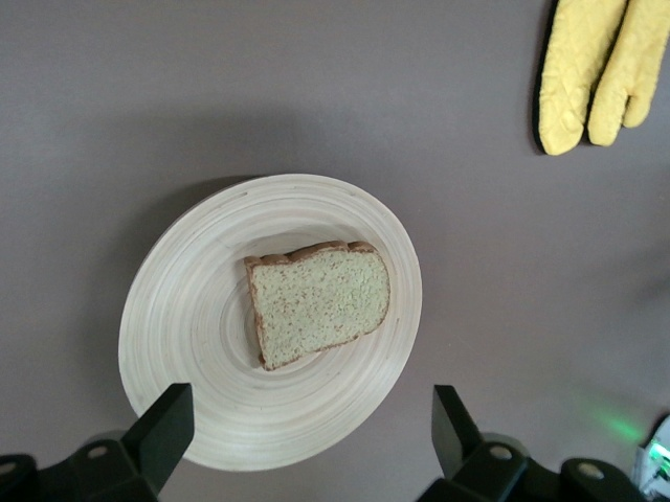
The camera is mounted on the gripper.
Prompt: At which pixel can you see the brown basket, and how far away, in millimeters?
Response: This photo doesn't show any brown basket.

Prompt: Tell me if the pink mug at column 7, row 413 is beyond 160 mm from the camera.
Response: I'd need a view that shows the pink mug, and this one doesn't.

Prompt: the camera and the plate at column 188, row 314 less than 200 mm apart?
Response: nope

